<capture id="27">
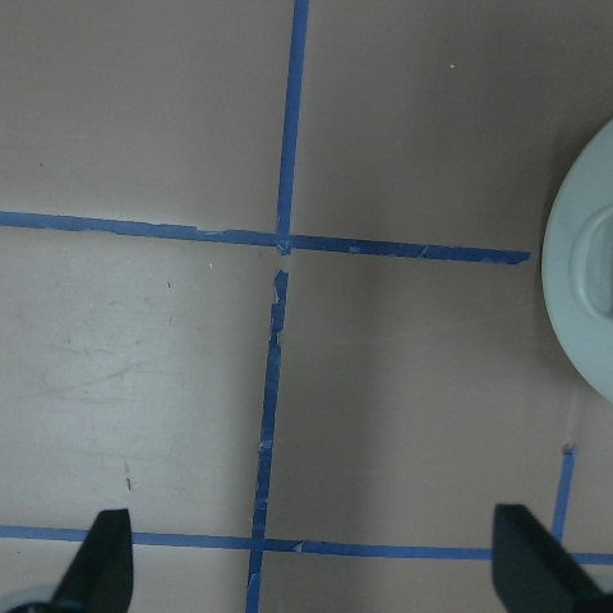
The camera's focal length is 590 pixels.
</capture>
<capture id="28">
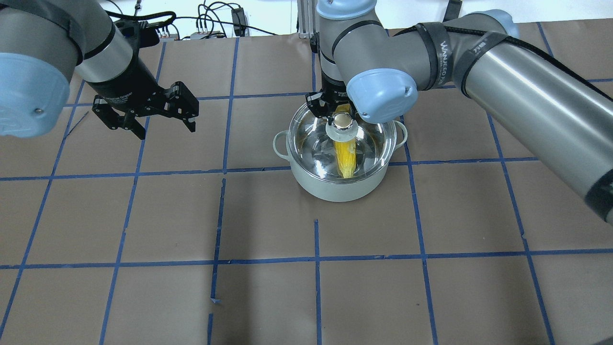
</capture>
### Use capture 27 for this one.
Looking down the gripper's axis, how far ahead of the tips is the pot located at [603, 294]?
183 mm

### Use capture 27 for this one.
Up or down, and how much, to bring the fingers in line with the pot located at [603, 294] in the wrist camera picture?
45 mm up

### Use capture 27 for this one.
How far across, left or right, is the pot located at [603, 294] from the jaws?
180 mm to the right

